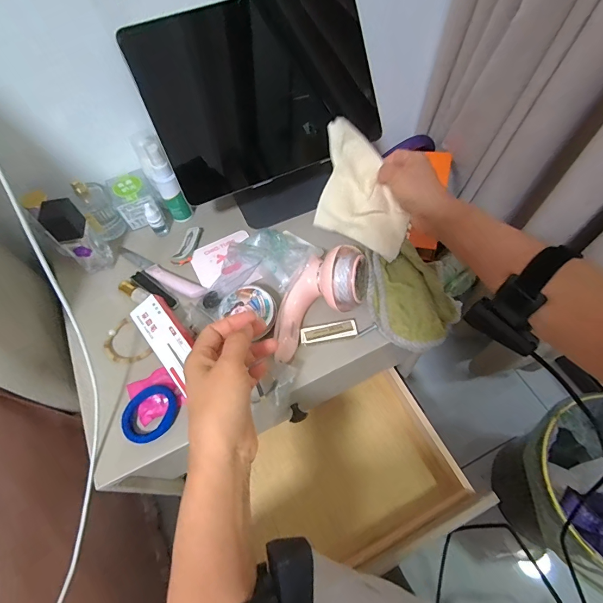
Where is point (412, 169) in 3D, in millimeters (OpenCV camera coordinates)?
(117, -139, 382)

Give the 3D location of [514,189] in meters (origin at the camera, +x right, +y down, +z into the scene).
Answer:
(0.360, -0.189, 0.614)

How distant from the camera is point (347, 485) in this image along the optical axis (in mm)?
612

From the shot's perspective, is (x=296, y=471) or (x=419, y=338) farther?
(x=296, y=471)

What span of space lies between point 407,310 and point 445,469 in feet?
1.10

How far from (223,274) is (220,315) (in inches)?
2.92

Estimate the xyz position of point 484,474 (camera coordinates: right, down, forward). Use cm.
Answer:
(38.1, 36.1, 75.7)

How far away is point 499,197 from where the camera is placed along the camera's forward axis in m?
0.64

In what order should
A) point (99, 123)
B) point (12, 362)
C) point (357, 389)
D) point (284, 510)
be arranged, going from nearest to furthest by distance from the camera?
point (12, 362)
point (99, 123)
point (284, 510)
point (357, 389)

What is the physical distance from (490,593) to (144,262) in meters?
0.83

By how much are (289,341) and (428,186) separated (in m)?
0.22

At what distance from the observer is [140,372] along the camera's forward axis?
43.3 cm

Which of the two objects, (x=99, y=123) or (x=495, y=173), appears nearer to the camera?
(x=99, y=123)

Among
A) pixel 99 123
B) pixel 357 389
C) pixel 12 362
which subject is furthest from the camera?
pixel 357 389

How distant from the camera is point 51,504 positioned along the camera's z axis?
43.5cm

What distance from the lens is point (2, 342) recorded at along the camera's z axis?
0.39 metres

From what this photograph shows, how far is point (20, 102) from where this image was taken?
0.41 m

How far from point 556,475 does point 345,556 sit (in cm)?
45.9

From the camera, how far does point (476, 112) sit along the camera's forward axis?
579 mm

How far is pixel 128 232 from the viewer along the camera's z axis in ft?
1.76

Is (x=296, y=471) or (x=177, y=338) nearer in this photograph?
(x=177, y=338)

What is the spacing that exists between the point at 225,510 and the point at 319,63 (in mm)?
1006

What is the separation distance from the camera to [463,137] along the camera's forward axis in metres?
0.63
